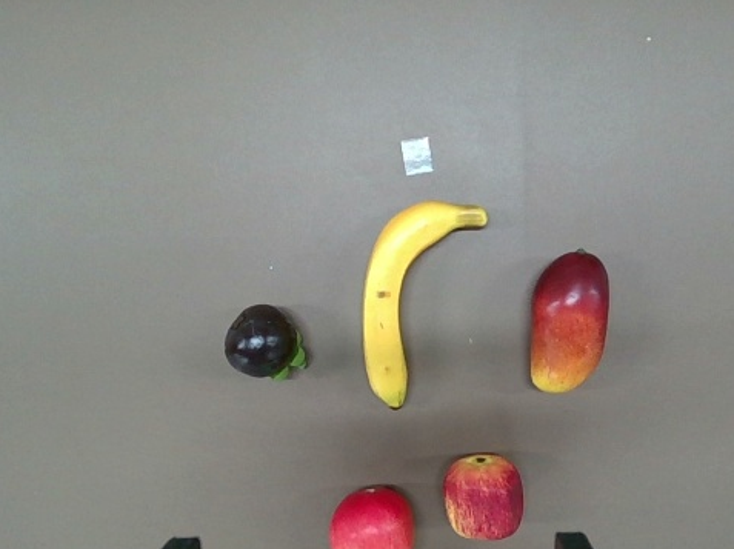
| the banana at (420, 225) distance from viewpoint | 49.4 cm. |
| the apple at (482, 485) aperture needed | 6.7 cm. |
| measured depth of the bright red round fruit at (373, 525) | 50.9 cm. |
